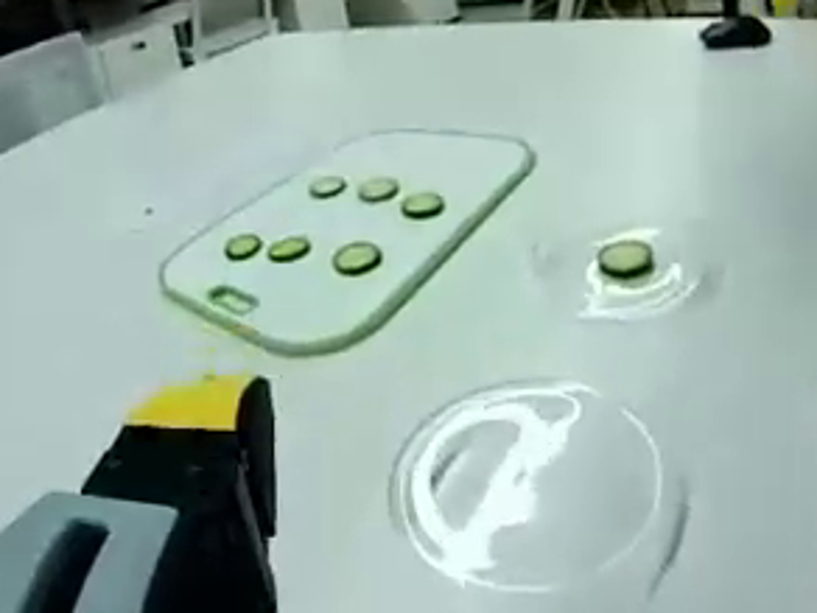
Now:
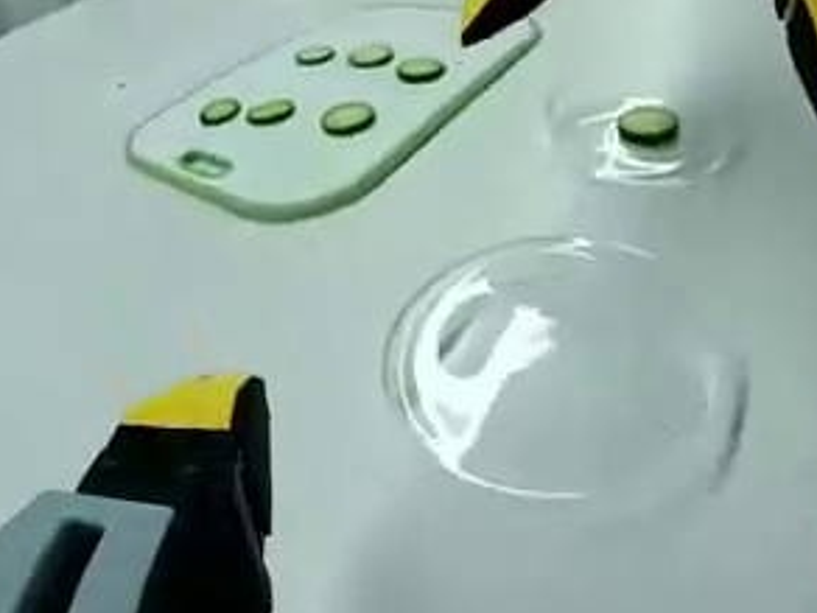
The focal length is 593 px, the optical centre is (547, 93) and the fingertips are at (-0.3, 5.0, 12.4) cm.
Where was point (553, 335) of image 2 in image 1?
[533, 466]
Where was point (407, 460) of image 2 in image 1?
[408, 565]
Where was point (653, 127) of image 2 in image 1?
[630, 261]
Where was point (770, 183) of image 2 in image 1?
[738, 306]
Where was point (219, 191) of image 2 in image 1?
[246, 327]
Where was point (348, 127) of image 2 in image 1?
[358, 266]
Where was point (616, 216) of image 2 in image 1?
[596, 355]
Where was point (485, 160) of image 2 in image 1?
[479, 300]
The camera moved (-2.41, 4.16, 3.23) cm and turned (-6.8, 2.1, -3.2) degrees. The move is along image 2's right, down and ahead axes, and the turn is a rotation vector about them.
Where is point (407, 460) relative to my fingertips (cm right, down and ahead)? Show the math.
Match in image 1: (408, 565)
Lens distortion: too large to triangulate
Depth ≈ 14.4 cm
Right of the camera ≈ -4.0 cm
Down from the camera ≈ 10.6 cm
Offset = (right, down, depth) − fingertips = (-4.0, 10.6, 14.4) − (-0.3, 5.0, 12.4) = (-3.7, 5.6, 2.0) cm
Between the fingers? no
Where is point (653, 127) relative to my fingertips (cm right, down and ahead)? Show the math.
Match in image 1: (630, 261)
Lens distortion: too large to triangulate
Depth ≈ 30.3 cm
Right of the camera = (x − centre x) × depth / focal length = (653 − 547) × 30.3 / 593 = 5.4 cm
Down from the camera = (y − centre y) × depth / focal length = (127 − 93) × 30.3 / 593 = 1.7 cm
Offset = (right, down, depth) − fingertips = (5.4, 1.7, 30.3) − (-0.3, 5.0, 12.4) = (5.7, -3.3, 17.9) cm
Between the fingers? no
